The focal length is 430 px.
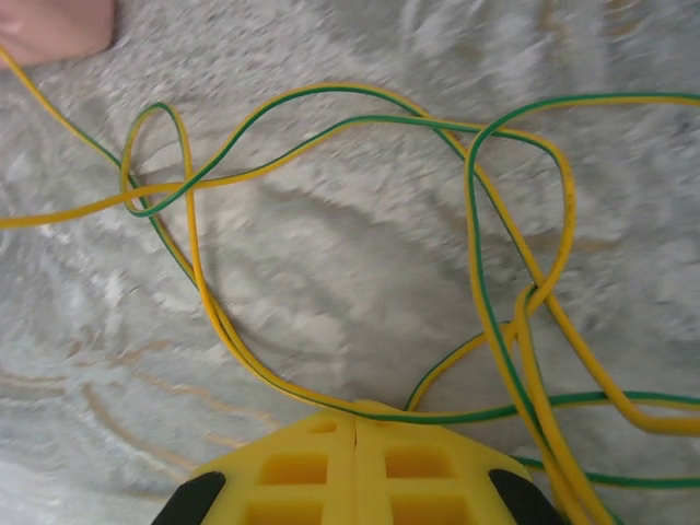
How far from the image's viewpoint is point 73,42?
0.377ft

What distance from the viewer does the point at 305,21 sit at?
0.108 metres

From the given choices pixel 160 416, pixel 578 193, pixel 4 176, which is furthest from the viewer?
pixel 4 176

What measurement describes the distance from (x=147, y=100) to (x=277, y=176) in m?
0.047

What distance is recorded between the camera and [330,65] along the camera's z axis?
0.105 meters

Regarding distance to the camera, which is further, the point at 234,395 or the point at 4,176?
the point at 4,176

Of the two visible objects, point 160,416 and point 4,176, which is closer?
point 160,416

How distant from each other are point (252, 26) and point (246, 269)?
0.064 m

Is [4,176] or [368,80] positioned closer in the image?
[368,80]

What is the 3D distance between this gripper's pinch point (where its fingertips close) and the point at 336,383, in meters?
0.010

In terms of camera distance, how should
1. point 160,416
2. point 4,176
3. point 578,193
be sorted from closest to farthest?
point 578,193, point 160,416, point 4,176

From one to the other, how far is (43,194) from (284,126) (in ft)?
0.255

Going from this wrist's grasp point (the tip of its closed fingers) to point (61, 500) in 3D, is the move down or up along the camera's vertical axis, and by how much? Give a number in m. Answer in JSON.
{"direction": "down", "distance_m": 0.029}

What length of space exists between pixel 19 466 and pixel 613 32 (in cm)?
18.4

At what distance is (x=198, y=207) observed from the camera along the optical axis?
4.37 inches

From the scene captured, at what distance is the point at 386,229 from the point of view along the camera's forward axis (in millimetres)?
98

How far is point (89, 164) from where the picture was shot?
0.121 meters

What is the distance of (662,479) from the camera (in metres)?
0.080

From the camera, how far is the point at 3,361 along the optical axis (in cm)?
12.3

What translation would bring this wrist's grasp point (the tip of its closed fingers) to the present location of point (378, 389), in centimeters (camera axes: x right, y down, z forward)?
(0.5, -0.7, 0.2)

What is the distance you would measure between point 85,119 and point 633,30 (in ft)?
0.461

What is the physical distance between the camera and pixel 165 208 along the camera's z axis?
11.4 centimetres

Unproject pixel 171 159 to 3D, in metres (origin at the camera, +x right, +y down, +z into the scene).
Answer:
(-0.049, -0.028, 0.114)

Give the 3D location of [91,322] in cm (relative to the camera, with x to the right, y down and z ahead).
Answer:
(-7.2, 1.6, 11.7)

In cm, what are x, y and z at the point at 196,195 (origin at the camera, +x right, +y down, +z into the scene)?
(-4.1, -1.8, 11.1)

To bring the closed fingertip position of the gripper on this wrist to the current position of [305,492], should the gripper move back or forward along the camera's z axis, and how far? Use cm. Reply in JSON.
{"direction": "back", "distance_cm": 3.4}

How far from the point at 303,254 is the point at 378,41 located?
0.054m
